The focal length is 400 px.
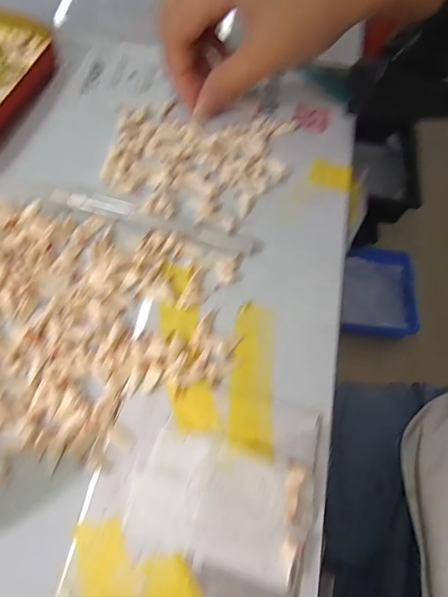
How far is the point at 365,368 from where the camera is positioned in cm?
166.4

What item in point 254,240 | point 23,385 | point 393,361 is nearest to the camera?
point 23,385

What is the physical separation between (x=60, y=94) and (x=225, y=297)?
0.603 ft

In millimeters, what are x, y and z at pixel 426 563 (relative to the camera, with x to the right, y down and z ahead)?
(136, 180, 270)

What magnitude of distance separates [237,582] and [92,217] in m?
0.19

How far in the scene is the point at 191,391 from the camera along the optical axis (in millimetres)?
183

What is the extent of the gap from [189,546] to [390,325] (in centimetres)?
97.6

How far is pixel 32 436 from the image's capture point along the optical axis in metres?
0.17

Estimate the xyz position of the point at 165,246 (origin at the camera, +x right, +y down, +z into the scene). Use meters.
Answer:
(-0.033, -0.027, 0.224)

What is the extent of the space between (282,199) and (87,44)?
0.19 meters

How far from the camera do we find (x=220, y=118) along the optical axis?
0.27m

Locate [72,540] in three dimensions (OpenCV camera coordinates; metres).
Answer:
(-0.062, 0.100, 0.149)

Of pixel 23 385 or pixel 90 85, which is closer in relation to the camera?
pixel 23 385

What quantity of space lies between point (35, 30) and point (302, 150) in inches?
8.08

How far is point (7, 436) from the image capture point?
164 millimetres

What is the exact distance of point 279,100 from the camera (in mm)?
290

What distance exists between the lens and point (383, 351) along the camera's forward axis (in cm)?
164.0

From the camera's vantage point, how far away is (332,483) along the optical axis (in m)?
0.33

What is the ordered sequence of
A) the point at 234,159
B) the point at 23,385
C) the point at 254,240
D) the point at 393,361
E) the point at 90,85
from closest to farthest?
the point at 23,385 → the point at 254,240 → the point at 234,159 → the point at 90,85 → the point at 393,361

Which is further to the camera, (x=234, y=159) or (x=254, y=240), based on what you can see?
(x=234, y=159)

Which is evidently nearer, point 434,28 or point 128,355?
point 128,355

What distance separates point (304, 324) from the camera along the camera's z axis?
21.5 cm
